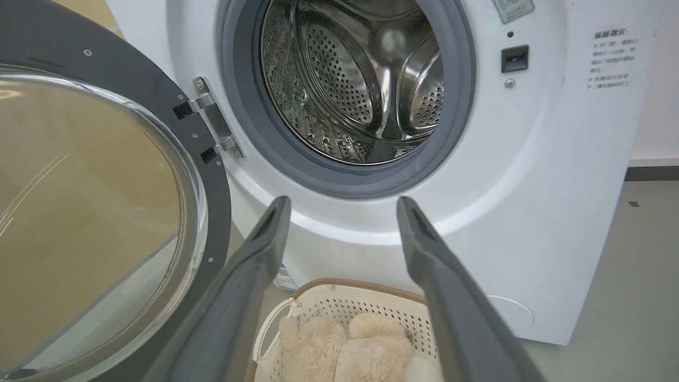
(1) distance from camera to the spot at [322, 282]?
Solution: 51.6 centimeters
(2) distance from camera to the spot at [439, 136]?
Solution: 30.8 centimeters
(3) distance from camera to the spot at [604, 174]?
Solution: 25.0 centimeters
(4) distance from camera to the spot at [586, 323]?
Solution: 45.8 centimeters
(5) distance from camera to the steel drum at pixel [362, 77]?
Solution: 68.5 centimeters
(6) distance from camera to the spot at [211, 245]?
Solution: 42.0 centimeters
